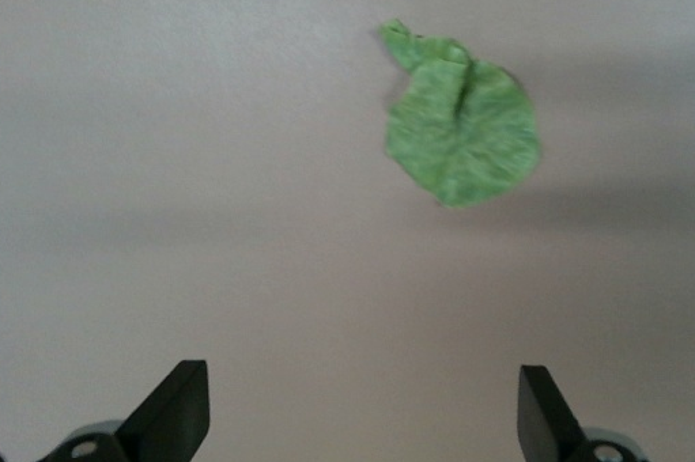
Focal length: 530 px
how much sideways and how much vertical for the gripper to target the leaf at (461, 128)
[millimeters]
Right: 57 mm, up: 89 mm
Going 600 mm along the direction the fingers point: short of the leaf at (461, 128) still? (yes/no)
No
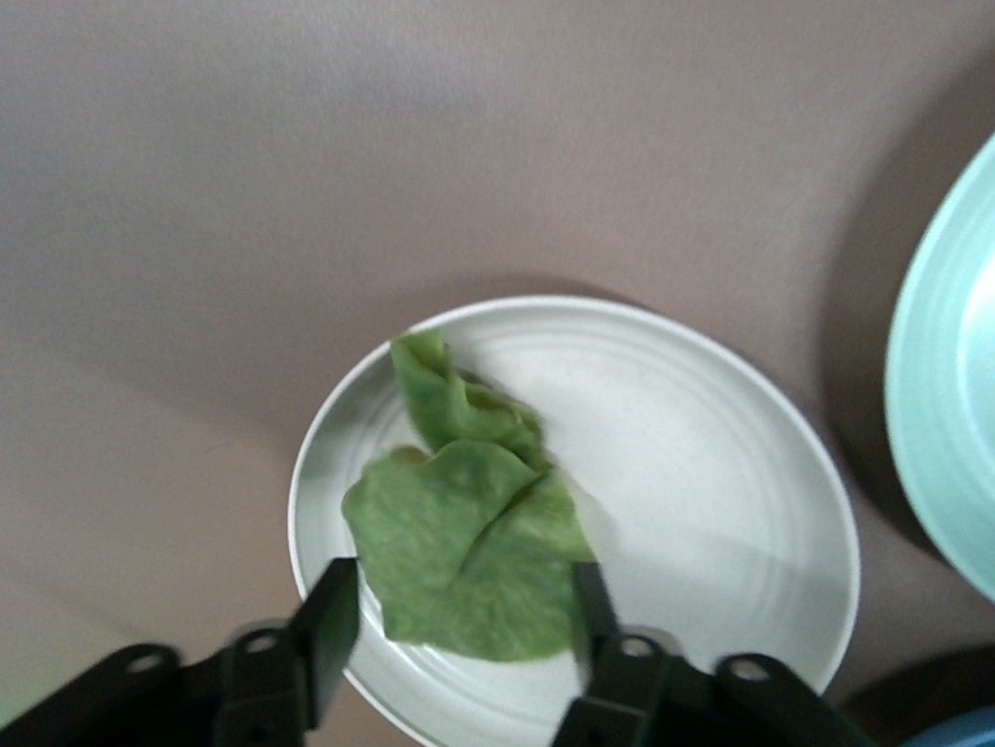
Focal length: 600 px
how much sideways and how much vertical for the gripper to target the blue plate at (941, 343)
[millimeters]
Right: 133 mm, up: 72 mm
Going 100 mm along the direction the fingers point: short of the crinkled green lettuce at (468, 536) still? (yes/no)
No
